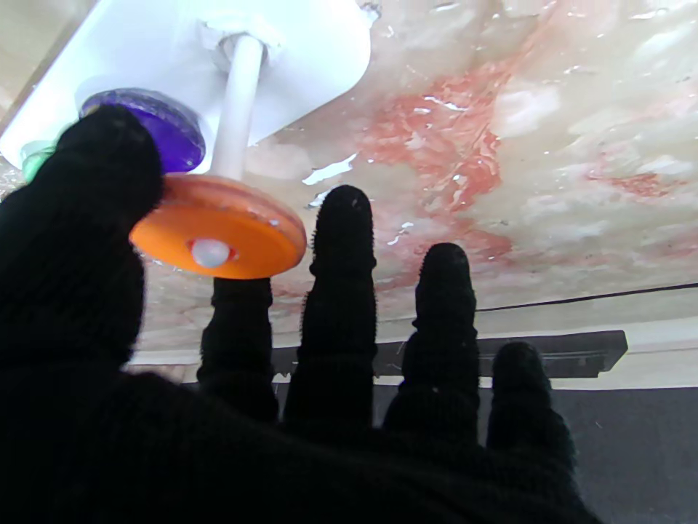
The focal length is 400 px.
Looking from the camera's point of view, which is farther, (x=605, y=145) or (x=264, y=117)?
(x=605, y=145)

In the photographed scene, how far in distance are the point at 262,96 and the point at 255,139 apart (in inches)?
1.20

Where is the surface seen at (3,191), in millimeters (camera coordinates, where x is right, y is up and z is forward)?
(-246, 51, 258)

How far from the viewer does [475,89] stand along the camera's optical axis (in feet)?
0.616

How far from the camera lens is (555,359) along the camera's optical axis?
47.0 centimetres

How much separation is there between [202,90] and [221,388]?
129 millimetres

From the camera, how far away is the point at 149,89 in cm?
17.1

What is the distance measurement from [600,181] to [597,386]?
10.40 inches

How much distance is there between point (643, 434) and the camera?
1.274ft

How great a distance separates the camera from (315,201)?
0.278 m

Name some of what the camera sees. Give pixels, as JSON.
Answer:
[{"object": "orange ring", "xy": [238, 228]}]

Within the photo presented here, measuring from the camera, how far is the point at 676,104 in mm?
202

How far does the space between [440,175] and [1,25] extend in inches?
8.92

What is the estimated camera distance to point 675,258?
375 millimetres

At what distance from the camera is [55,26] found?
145 mm

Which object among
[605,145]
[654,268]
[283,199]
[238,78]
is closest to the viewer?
[238,78]

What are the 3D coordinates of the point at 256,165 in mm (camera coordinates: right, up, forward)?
(-57, 59, 237)

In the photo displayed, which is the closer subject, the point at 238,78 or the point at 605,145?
the point at 238,78
